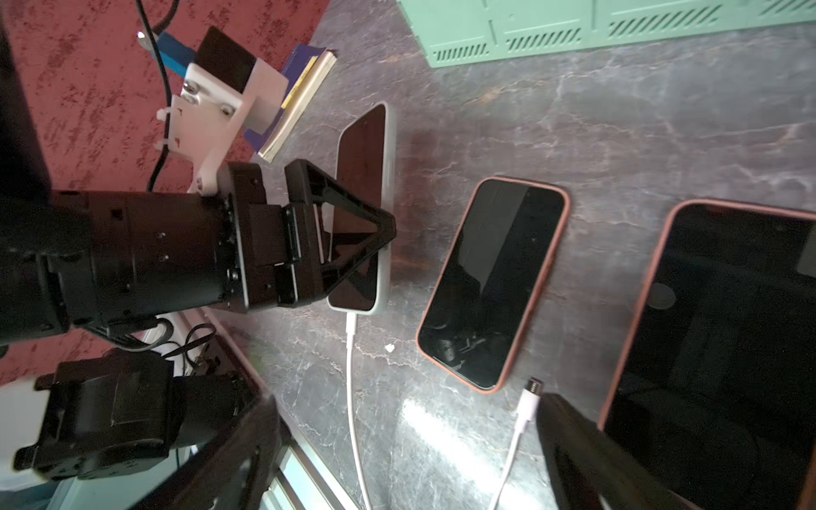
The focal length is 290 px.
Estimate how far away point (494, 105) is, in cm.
27.8
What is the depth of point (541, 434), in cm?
9.3
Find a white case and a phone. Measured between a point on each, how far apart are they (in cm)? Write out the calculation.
White case: at (389, 147), depth ≈ 21.2 cm
Phone: at (502, 252), depth ≈ 22.3 cm
Gap in the image plane ≈ 11.4 cm
Depth gap = 22.3 - 21.2 = 1.1 cm
Total distance = √(gap in the image plane² + depth gap²) = √(11.4² + 1.1²) = 11.5 cm
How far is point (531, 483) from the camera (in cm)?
18.0
